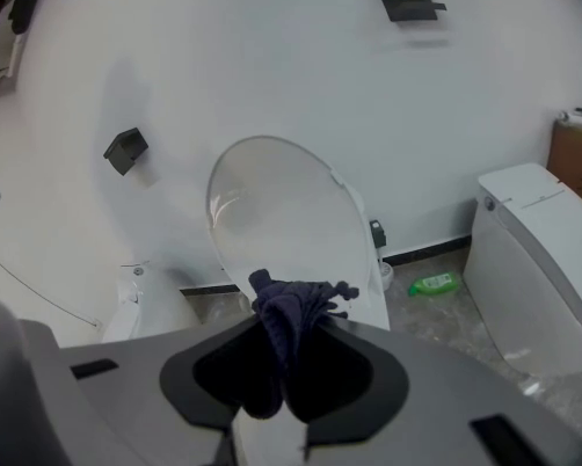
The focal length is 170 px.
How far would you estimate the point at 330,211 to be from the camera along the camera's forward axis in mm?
331

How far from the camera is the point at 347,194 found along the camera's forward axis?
0.30 meters

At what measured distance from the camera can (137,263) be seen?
756 mm

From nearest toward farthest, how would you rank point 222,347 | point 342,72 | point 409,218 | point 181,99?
1. point 222,347
2. point 342,72
3. point 181,99
4. point 409,218

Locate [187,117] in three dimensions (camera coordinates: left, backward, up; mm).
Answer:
(367, -496, 411)

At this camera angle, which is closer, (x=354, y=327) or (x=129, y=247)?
(x=354, y=327)

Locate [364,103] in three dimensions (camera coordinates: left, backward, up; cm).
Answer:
(-22.6, -43.8, 39.1)

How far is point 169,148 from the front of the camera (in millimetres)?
571

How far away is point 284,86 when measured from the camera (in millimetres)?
430

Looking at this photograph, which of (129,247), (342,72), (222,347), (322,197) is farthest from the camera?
(129,247)

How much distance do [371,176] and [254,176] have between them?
1.519ft

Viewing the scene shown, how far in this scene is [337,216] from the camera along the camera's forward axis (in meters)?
0.33

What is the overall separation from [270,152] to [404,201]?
1.960ft

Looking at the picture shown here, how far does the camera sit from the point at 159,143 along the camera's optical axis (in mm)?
555

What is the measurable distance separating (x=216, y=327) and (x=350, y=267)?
358 mm

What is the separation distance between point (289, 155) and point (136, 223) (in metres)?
1.11

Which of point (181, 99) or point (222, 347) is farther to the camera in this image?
point (181, 99)

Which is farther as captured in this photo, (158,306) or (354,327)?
(158,306)

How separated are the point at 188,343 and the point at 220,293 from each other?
4.314 ft

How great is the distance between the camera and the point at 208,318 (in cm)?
108.1

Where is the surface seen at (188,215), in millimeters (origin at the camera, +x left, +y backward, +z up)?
(504, -780, 87)

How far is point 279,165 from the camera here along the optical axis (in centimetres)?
29.7

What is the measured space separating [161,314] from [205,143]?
2.848 feet
